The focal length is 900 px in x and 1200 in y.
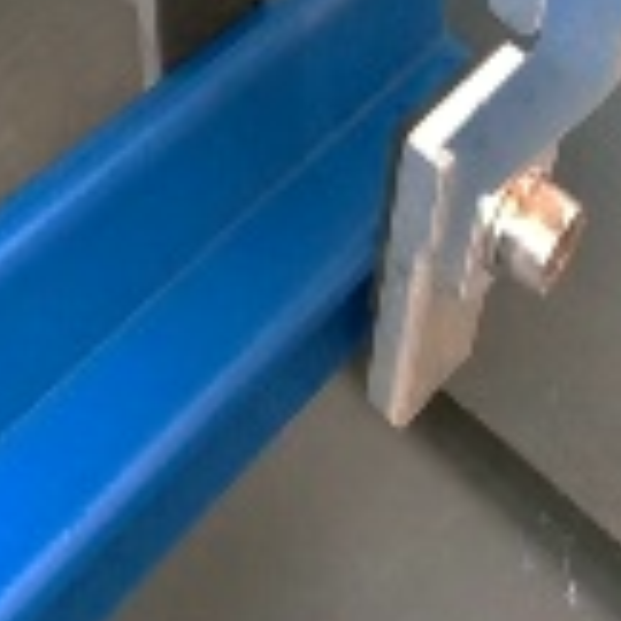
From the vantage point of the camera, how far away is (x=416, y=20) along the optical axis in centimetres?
17.1

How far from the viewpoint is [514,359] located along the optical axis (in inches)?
7.83

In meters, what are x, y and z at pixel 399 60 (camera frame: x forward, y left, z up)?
(0.169, -0.016, 0.034)

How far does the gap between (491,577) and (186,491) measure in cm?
8.8

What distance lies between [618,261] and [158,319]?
104mm

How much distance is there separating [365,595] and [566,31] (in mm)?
103

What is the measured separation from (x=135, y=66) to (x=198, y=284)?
0.358 ft

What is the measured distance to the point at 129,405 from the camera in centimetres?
12.3

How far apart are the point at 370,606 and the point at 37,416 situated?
9.0 cm

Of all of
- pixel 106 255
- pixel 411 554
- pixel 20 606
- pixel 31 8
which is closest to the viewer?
pixel 20 606

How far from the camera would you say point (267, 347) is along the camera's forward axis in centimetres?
13.1

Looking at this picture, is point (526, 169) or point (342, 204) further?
point (342, 204)

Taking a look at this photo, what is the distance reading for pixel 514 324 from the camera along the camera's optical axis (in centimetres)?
19.9

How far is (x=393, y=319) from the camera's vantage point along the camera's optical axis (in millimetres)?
131

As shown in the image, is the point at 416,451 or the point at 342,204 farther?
the point at 416,451

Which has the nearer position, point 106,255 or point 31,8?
point 106,255

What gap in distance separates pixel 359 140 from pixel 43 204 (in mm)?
58

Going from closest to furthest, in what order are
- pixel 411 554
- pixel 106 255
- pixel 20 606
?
1. pixel 20 606
2. pixel 106 255
3. pixel 411 554

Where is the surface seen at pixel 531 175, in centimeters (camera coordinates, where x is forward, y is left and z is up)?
(12.3, -2.9, 1.3)

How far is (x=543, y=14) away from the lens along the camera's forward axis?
118 millimetres

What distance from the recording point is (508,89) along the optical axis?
120 mm

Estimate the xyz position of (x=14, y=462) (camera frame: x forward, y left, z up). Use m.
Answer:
(0.117, 0.040, -0.015)

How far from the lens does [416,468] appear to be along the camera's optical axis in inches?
8.09
